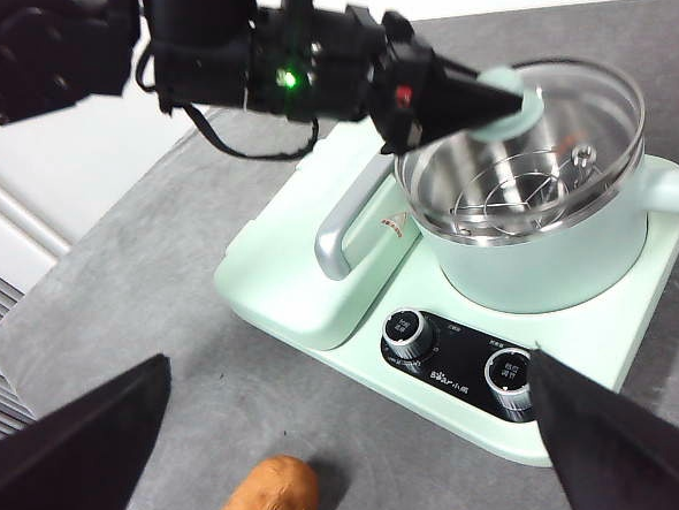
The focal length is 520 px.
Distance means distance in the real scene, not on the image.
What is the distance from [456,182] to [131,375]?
313 mm

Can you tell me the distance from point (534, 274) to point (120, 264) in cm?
62.9

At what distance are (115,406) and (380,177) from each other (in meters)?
0.347

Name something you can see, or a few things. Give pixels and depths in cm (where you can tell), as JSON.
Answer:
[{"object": "potato", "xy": [272, 491], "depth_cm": 37.6}, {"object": "lid", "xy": [586, 96], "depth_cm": 34.4}, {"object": "wire rack", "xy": [512, 200]}, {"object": "open steamer", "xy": [547, 259], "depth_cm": 31.5}]

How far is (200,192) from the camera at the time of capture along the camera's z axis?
80.2 cm

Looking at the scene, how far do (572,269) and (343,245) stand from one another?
0.168 metres

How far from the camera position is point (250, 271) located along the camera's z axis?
0.477m

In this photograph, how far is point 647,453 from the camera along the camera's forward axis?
79mm

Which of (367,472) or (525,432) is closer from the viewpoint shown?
(525,432)

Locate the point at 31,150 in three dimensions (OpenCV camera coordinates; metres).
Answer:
(-0.785, -0.268, 1.340)

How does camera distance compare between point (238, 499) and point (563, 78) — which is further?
point (238, 499)

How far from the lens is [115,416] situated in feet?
0.326

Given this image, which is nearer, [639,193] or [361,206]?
[639,193]

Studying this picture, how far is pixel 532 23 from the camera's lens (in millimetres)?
688

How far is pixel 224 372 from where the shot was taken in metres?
0.538

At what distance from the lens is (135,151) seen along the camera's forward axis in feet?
4.898

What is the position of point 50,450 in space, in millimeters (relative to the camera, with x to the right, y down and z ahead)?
(-45, 30, 82)

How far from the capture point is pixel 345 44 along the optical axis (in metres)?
0.274
